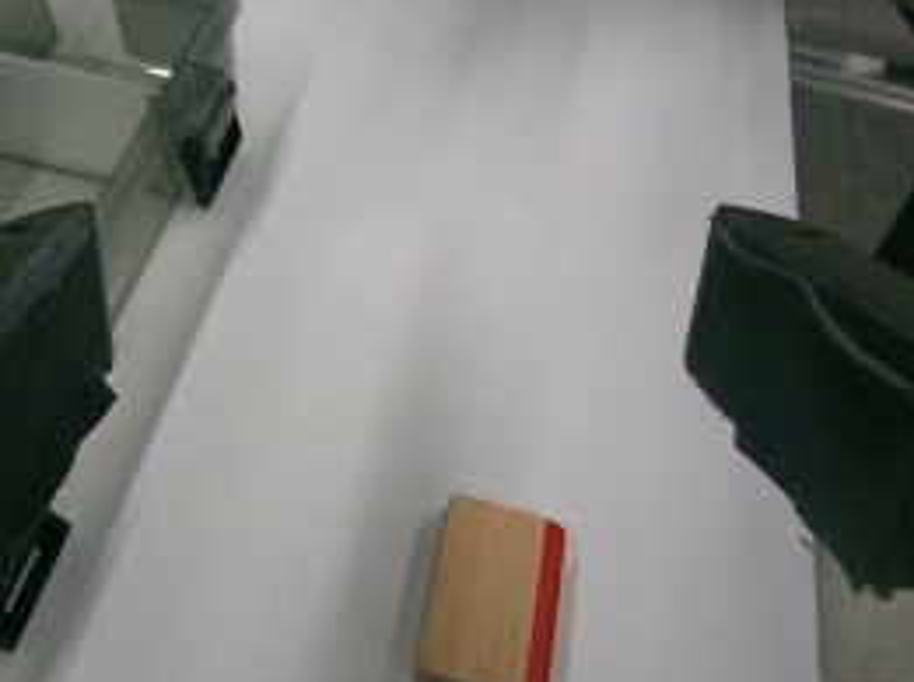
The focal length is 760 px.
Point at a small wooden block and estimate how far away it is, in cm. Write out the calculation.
Pixel: (495, 582)
Edges: (431, 585), (555, 610)
Apparent size = sqrt((555 - 431)^2 + (610 - 585)^2) = 126 px
Actual size ≈ 2.5 cm
Distance from the camera = focal length * actual size / apparent size = 760 * 2.5 / 126 = 15.1 cm
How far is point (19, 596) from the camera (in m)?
0.151
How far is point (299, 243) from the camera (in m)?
0.214
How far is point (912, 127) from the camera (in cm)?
106.2
